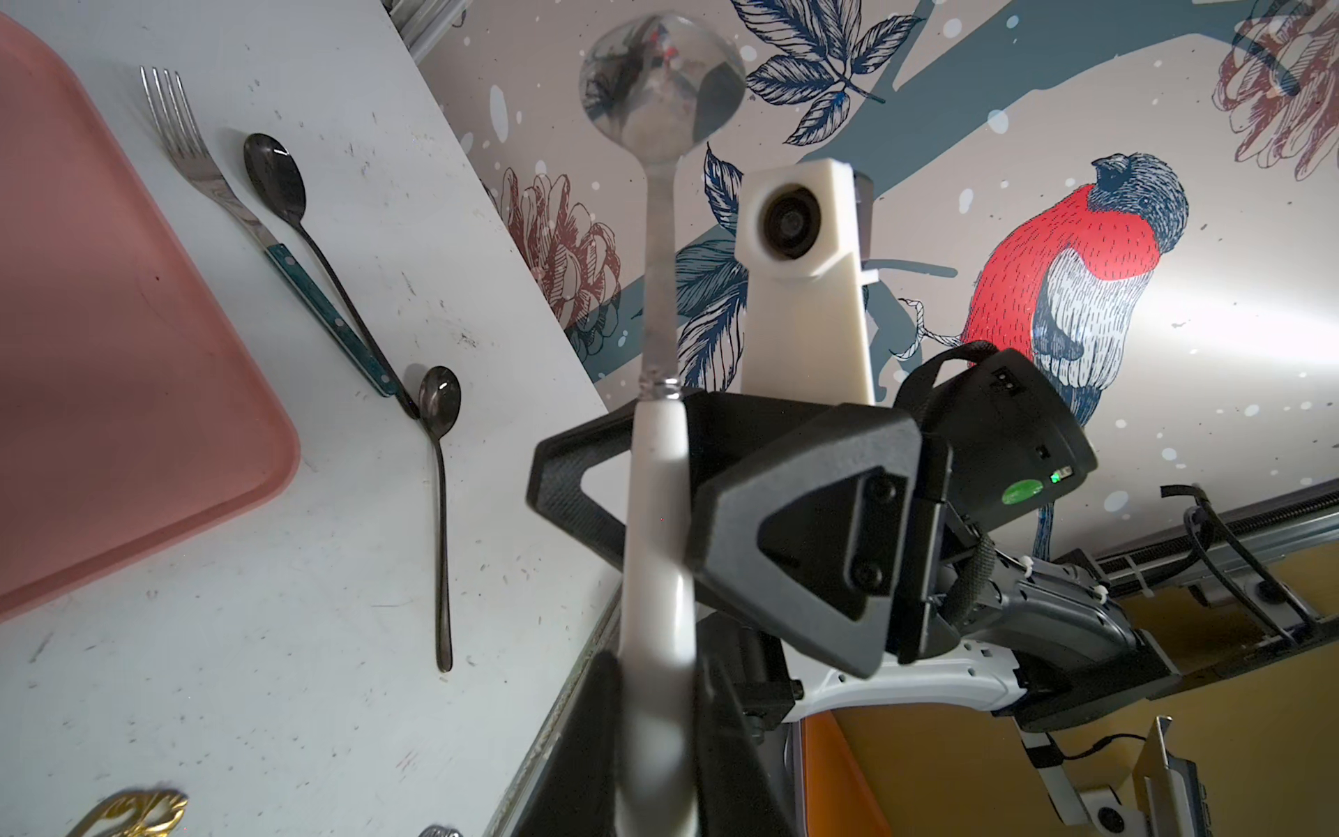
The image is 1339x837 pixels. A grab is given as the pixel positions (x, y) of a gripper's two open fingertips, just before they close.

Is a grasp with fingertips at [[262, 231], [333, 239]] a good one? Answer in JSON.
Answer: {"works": false, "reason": "misses"}

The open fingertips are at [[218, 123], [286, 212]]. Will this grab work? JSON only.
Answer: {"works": false, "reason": "slips"}

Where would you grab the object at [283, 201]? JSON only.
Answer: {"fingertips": [[225, 176], [309, 181]]}

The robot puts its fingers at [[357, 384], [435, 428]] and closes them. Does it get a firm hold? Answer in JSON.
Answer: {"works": false, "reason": "slips"}

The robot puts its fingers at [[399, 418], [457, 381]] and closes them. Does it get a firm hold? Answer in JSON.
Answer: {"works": true}

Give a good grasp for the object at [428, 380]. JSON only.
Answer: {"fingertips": [[391, 367], [474, 432]]}

